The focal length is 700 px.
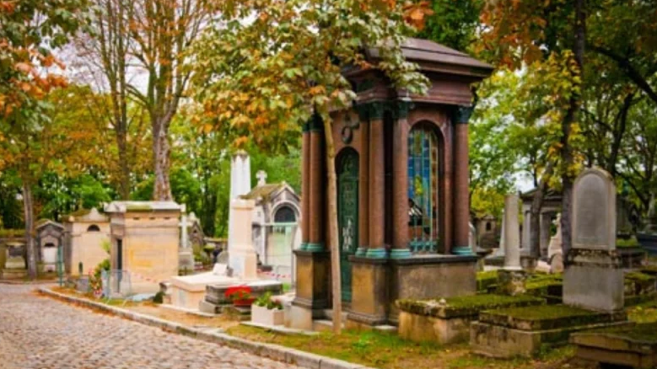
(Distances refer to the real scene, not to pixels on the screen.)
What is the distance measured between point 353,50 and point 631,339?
580 centimetres

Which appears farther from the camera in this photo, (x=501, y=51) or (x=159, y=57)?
(x=159, y=57)

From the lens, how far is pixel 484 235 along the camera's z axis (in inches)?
1729

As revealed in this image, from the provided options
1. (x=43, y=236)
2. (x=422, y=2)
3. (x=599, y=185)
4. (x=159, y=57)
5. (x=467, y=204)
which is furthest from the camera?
(x=43, y=236)

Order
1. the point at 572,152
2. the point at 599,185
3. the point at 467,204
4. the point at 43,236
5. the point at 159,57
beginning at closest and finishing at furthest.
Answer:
the point at 599,185 → the point at 467,204 → the point at 572,152 → the point at 159,57 → the point at 43,236

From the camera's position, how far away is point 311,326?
1224cm

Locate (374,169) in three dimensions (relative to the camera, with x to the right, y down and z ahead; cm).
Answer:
(74, -24, 1127)

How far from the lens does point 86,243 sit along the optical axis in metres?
31.6

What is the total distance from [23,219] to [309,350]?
135 feet

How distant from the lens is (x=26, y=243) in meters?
36.0

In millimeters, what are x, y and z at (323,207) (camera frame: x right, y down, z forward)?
(-95, 419, 12666)

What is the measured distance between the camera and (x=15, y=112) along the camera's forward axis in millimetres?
7293

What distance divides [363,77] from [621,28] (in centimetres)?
894

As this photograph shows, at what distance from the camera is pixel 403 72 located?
414 inches

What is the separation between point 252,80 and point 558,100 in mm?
9121

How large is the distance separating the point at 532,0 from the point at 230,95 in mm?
4370

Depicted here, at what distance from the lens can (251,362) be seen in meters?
9.85

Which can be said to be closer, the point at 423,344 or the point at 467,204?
the point at 423,344

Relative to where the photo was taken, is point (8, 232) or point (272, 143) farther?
point (8, 232)

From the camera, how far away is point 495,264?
27799mm

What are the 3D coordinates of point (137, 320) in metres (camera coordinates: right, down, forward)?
(-4.49, 3.19, 16.19)

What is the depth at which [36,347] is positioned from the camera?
11784mm

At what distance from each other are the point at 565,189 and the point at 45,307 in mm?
14544
